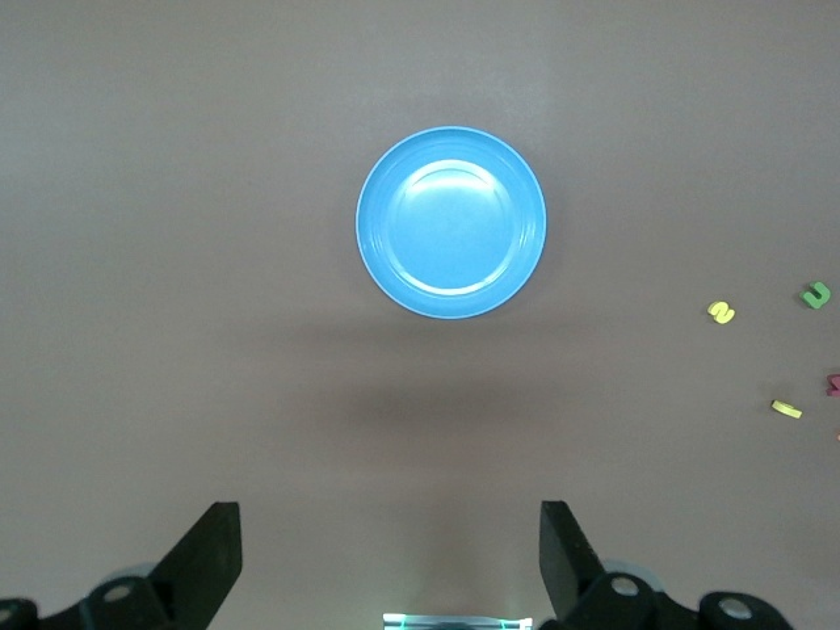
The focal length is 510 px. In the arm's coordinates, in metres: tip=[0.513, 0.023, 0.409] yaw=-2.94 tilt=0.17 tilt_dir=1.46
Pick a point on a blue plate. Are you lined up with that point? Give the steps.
Blue plate: at (449, 223)
Going straight down, the gripper lands at: (434, 283)
Offset right in the image ≈ 0.017 m
Offset up in the image ≈ 0.065 m
Image right, in the arm's axes = (cos(yaw), sin(yaw)) = (cos(-2.94), sin(-2.94)) = (-0.980, -0.200)
Image up, in the arm's axes = (-sin(yaw), cos(yaw)) = (0.200, -0.980)
Move = offset right · image right + offset up · image up = 0.017 · (-0.980, -0.200) + 0.065 · (0.200, -0.980) = (-0.004, -0.067) m
Goal = tip + move = (0.513, 0.023) + (-0.004, -0.067) = (0.509, -0.044) m
Distance to move = √((-0.004)² + (-0.067)²) = 0.067 m
Lined up (within 0.02 m)? 0.067 ≥ 0.02, so no
